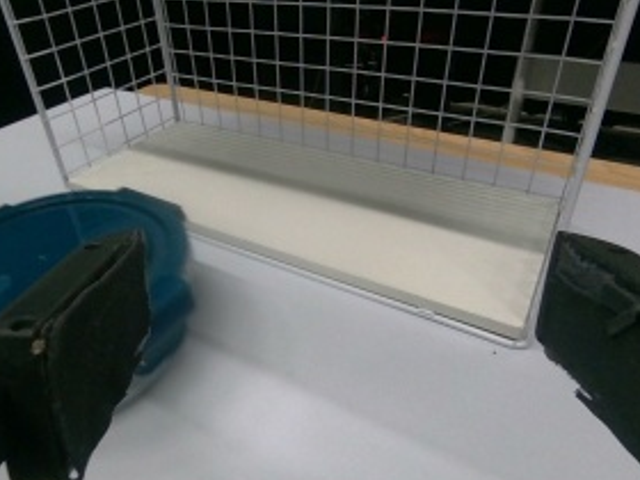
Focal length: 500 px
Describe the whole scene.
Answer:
A wire grid rack with an off-white base board stands on a pale surface, with a blue rounded container at the left. Two dark gripper fingers reach in from the left and right sides. The background behind the rack is mostly dark, with a strip of wood-coloured edging along the far side of the surface.
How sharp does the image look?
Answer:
Slightly soft and grainy
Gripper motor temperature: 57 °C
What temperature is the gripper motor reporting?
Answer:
57 °C
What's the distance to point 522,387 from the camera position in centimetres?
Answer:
27.1
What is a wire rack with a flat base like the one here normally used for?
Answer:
It is normally used for holding or storing items.
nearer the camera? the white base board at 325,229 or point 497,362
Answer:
point 497,362
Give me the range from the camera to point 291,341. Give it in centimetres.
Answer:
29.8
